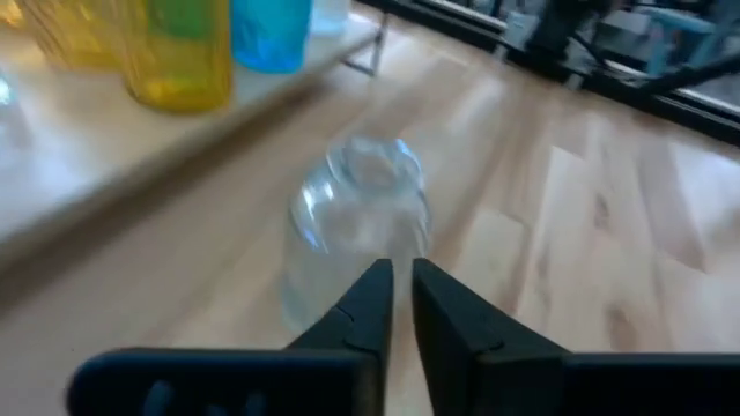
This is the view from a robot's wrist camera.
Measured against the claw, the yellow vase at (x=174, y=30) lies left.
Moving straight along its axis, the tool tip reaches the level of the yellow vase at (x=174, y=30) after 11 centimetres.
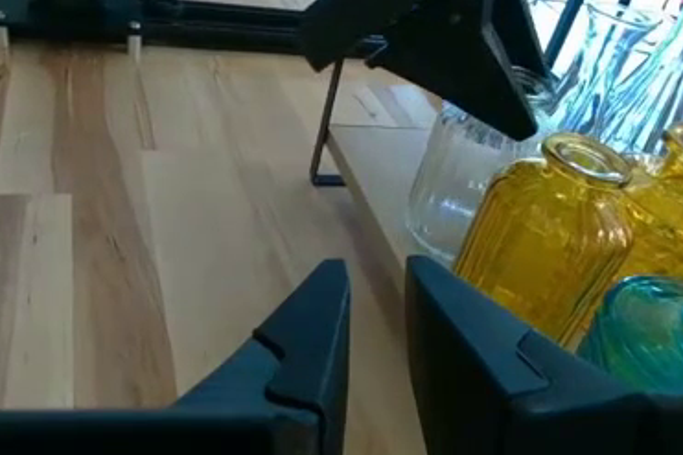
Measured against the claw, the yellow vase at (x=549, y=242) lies right.
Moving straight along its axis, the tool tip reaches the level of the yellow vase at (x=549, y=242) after 11 centimetres.
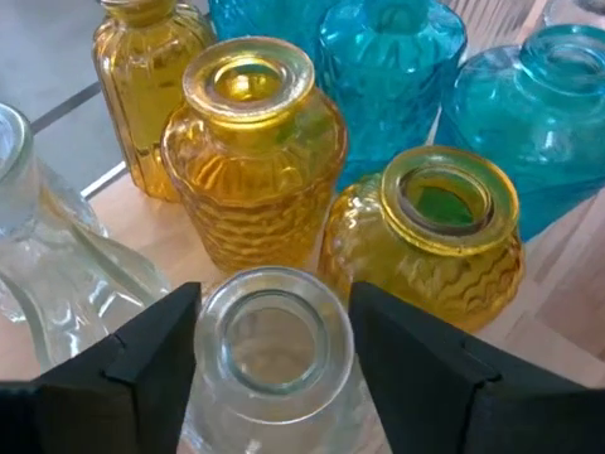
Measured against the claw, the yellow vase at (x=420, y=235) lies right.
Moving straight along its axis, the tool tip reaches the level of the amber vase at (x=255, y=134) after 4 centimetres.
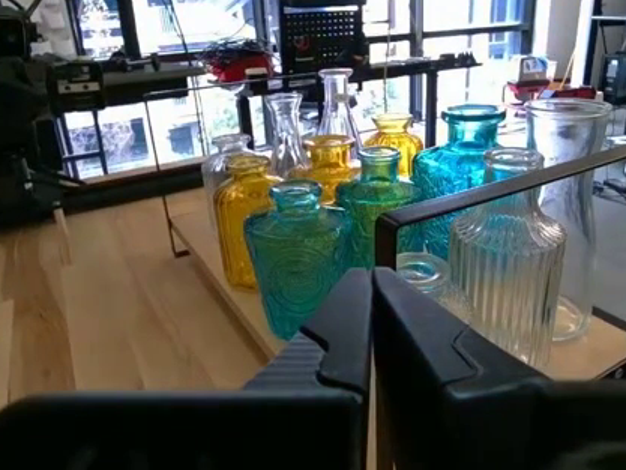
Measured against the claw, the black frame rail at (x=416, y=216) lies right.
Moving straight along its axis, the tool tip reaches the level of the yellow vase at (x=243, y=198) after 24 centimetres.
